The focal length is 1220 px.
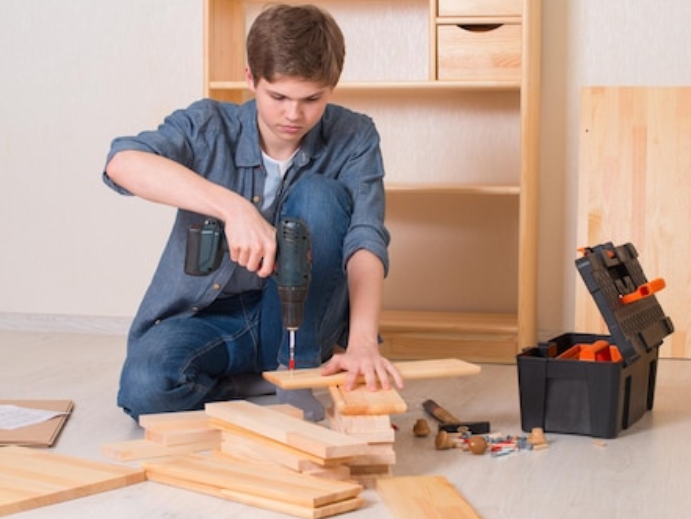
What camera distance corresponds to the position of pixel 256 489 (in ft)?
7.32

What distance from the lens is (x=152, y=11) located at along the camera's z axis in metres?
4.41

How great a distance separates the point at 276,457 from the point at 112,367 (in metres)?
1.49

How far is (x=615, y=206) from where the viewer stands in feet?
13.0

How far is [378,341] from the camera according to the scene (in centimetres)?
291

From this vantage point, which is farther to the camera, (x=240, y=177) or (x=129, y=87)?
(x=129, y=87)

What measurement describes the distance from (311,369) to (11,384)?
1.13 meters

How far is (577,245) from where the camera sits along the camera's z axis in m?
4.04

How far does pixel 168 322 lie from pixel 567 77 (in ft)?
5.84

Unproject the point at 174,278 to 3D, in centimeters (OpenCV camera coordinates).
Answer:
(-42, 5, 297)

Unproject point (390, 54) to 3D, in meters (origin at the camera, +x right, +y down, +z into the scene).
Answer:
(0.16, -0.72, 4.24)

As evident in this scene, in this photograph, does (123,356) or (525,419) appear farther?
(123,356)

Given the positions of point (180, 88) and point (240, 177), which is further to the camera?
point (180, 88)

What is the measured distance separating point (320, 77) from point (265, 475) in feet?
2.81

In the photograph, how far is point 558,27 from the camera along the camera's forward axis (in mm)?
4060

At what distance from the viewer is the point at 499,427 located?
9.60 feet

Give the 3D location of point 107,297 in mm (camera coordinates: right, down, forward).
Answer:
(-890, 140, 4551)

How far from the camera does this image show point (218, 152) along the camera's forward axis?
2.93m

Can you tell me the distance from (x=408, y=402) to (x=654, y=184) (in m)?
1.28

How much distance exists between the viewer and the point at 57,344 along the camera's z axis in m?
4.24

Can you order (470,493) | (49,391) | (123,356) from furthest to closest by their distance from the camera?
(123,356) > (49,391) > (470,493)

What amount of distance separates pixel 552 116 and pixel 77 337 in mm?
1856

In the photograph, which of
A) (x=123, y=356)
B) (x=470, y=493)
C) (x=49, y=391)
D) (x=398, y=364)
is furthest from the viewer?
(x=123, y=356)
